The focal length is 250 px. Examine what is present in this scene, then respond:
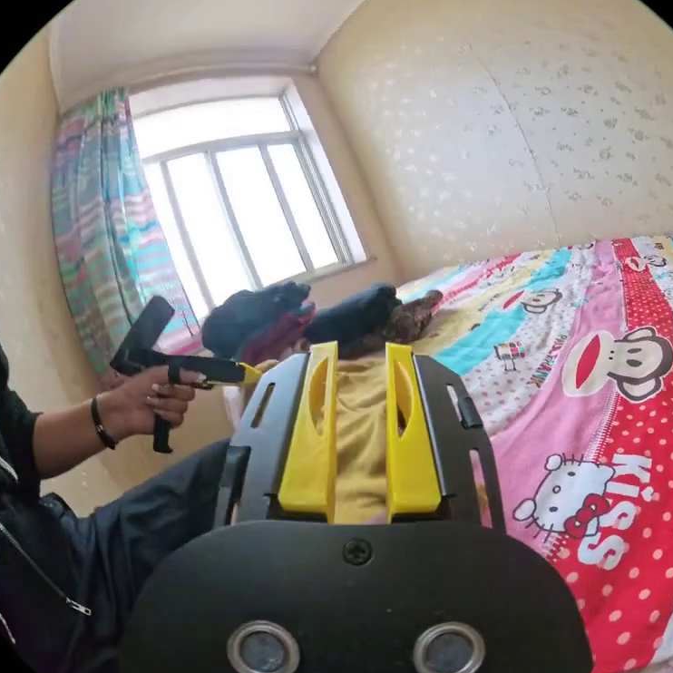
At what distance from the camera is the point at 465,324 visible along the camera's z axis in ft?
2.283

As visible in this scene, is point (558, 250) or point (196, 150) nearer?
point (558, 250)

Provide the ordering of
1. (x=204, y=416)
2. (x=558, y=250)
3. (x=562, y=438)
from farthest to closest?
1. (x=204, y=416)
2. (x=558, y=250)
3. (x=562, y=438)

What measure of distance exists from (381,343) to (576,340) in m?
0.533

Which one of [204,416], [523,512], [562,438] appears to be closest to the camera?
[523,512]

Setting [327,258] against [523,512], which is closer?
[523,512]

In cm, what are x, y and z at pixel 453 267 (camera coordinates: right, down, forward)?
(100.5, -61.3, 199.8)

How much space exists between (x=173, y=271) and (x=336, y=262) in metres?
1.558

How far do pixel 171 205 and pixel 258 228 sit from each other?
2.645 ft

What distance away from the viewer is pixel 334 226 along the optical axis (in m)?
2.505

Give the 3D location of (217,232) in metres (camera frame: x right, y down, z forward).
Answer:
(-1.028, -0.894, 1.957)

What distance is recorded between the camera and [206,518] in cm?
40.9

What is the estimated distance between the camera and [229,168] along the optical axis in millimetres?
1976

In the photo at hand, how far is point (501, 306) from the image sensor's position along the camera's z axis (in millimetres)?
703

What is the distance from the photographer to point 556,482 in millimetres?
166

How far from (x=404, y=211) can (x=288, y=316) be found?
1903 millimetres

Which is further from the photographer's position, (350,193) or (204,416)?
(350,193)

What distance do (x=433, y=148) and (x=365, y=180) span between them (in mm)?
865

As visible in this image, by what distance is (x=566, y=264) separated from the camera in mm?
868

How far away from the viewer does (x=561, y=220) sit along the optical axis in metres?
1.144

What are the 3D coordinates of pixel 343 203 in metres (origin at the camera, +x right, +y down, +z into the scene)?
(0.052, -1.319, 2.331)

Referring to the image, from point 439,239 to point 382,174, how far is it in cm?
88.3

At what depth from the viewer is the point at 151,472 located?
4.621 feet
